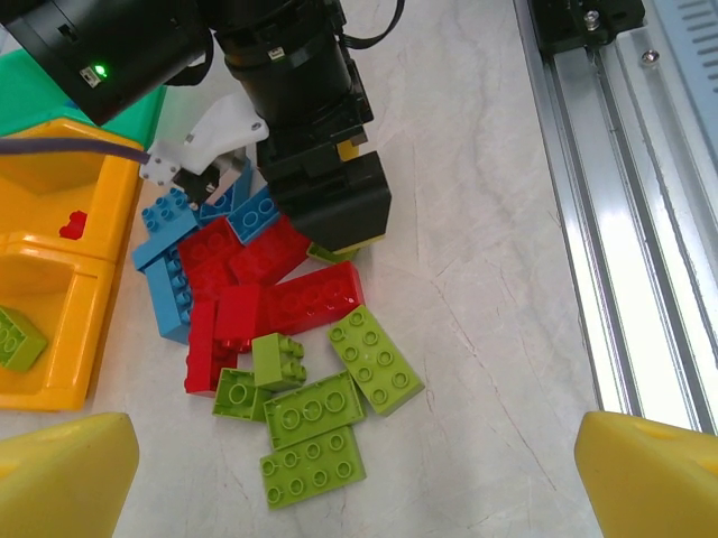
Distance from the jaw tips to the metal rail at pixel (628, 224) along the approach axis?
1) 5.4 cm 2) 2.9 cm 3) 18.6 cm 4) 10.1 cm

3

lateral delta fingertips to the red bricks at pixel (282, 296)
1) right by 4.9 cm 2) left by 4.9 cm

2

If the end effector travels 41 cm straight along where it's pointed, does it stop short of the red bricks at pixel (282, 296)?
1) Yes 2) No

2

Which way is the metal rail at pixel (628, 224) from the gripper, left or right?
1) right 2) left

1

